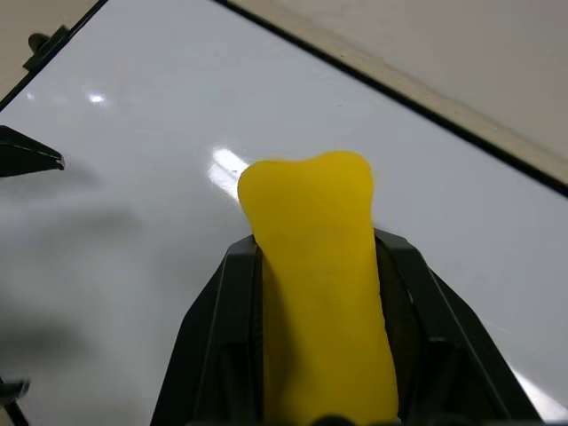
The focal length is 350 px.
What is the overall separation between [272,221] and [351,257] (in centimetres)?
2.1

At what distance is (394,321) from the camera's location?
0.241ft

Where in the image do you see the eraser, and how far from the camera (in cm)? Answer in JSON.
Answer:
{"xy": [319, 285], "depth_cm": 8.0}

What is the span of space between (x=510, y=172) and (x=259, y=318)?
8.7cm

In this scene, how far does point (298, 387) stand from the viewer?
75 millimetres

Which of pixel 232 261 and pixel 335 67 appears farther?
pixel 335 67

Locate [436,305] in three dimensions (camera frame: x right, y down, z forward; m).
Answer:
(0.030, 0.018, 0.066)

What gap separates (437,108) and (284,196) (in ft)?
0.209

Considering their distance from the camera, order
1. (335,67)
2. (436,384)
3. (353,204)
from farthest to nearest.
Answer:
(335,67), (353,204), (436,384)

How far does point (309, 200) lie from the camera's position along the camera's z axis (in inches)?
3.51

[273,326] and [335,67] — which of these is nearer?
[273,326]

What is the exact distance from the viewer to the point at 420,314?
0.209ft

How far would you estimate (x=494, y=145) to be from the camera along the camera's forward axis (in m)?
0.108

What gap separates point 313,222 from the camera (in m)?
0.087

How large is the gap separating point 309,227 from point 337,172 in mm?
18

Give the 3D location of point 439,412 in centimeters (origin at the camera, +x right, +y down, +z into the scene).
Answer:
(3.0, 3.7, 6.4)

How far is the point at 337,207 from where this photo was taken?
0.088 m

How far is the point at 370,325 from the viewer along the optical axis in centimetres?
7.7
